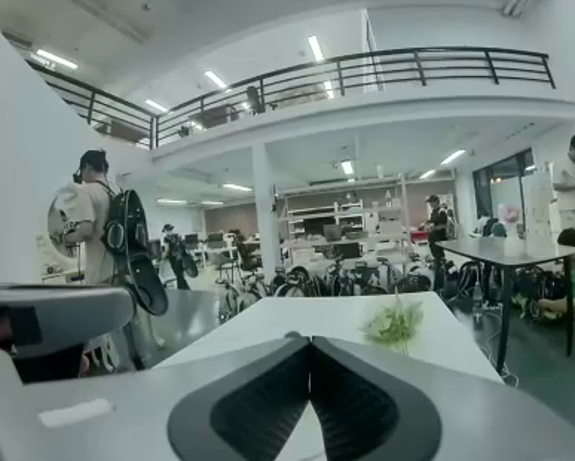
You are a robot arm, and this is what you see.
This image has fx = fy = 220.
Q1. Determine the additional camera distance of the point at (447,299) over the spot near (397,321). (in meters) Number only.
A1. 1.65

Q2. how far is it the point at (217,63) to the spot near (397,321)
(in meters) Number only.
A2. 6.87

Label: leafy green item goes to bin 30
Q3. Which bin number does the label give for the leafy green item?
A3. The label says it goes to bin 30.

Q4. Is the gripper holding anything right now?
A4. No, the gripper doesn't appear to be holding anything.

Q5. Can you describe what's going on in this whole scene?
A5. The view looks over a white table with a leafy green item on it, in a large, bright room with an upper level behind a dark railing. Several people are standing around, including one at the left in a cap with a large black pack on their back. Behind the table are a row of bicycles or similar wheeled items, along with shelves and desks.

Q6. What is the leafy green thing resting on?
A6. It is resting on a white tabletop.

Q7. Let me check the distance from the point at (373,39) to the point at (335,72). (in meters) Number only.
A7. 0.90

